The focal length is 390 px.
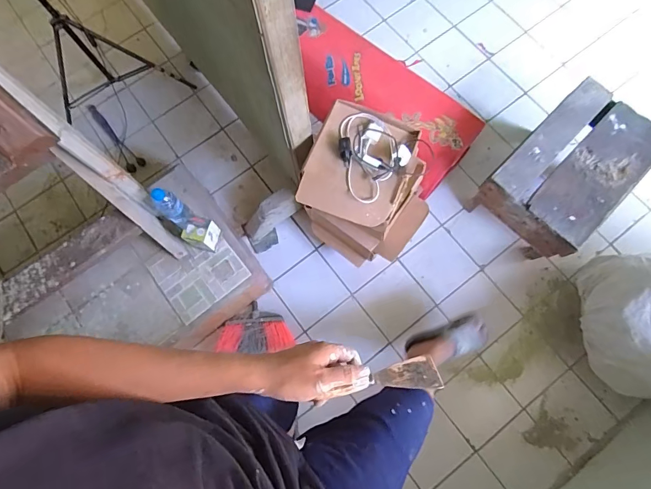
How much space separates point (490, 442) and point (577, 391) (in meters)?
0.35

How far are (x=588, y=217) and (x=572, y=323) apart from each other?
0.44 m

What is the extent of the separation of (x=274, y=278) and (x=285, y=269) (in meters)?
0.06

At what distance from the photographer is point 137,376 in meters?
0.40

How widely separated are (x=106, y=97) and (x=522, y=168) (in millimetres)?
1698

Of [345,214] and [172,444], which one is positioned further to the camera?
[345,214]

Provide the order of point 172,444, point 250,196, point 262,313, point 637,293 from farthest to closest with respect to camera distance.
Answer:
1. point 250,196
2. point 262,313
3. point 637,293
4. point 172,444

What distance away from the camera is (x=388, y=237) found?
125.1cm

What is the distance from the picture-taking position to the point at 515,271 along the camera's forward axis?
1.43 meters

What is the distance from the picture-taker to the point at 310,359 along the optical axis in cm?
45.1

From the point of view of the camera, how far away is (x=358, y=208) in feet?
3.32

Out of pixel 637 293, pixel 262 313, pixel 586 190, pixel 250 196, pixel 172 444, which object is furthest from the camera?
pixel 250 196

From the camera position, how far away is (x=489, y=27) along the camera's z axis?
1.75 meters

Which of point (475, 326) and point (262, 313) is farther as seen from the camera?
point (262, 313)

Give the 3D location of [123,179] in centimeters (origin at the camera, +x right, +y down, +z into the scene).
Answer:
(-53.4, -17.2, 102.2)

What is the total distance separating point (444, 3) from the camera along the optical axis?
5.907 feet

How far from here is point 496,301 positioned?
1425 mm

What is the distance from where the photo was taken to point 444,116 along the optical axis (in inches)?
58.28

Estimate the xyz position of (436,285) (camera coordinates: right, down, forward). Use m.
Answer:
(0.412, 0.153, 1.443)

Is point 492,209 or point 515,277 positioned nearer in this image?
point 492,209

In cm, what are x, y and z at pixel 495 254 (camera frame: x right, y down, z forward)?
(63.4, 3.8, 144.7)

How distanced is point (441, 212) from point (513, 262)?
12.83 inches

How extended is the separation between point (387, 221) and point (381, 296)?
414 millimetres
